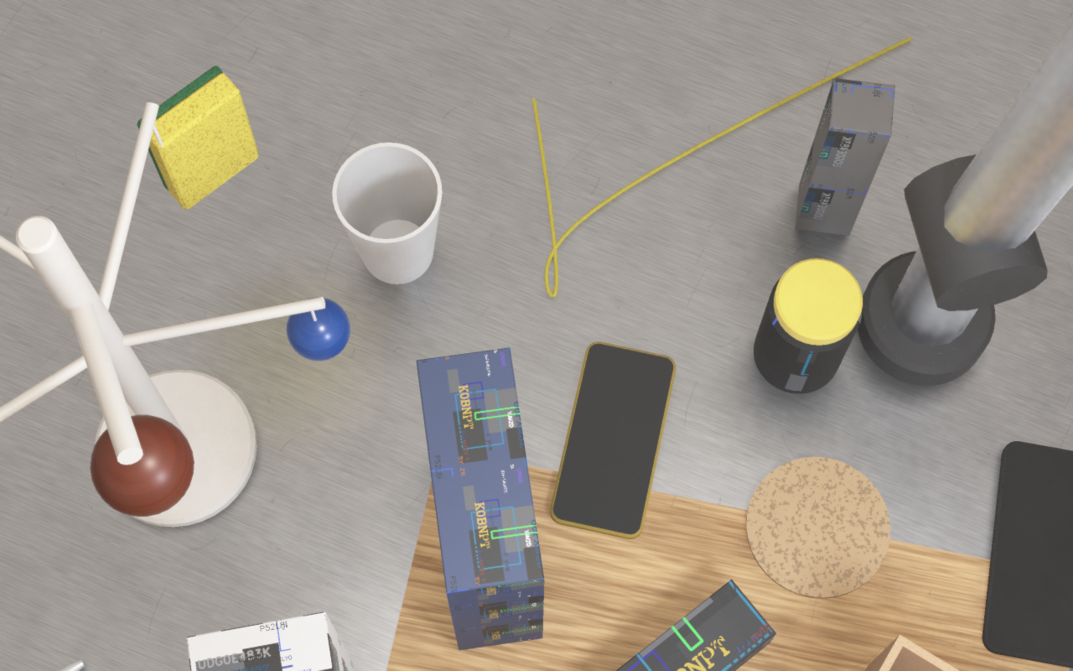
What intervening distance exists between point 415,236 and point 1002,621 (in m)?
0.50

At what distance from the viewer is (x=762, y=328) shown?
4.334 feet

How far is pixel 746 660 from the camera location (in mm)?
1289

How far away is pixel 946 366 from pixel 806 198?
16.0cm

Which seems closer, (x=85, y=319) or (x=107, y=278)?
(x=85, y=319)

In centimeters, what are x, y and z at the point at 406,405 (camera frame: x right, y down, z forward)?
(-9.7, 5.2, 136.6)

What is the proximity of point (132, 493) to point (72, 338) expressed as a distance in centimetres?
41.4

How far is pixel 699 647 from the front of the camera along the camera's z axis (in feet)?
4.16

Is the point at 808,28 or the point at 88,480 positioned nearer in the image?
the point at 88,480

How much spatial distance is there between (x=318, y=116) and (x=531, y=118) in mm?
168

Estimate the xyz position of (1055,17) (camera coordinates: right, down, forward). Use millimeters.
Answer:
(417, -256, 1477)

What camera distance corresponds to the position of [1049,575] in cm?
131.4

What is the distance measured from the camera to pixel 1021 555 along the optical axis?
1.32 metres

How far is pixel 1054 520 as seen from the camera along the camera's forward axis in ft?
4.36

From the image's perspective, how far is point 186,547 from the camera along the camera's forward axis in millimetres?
1330

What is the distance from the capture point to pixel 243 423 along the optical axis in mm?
1347
